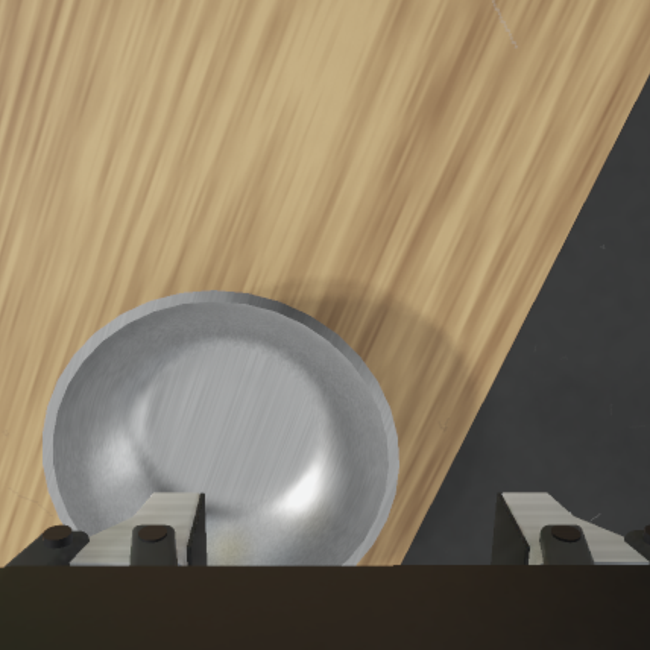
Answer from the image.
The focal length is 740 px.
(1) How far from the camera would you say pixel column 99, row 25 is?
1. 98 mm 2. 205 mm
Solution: 2.
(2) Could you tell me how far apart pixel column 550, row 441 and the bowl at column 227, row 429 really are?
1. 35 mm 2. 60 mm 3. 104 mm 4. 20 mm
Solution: 3.
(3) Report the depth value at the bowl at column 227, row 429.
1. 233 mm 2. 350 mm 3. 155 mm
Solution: 1.
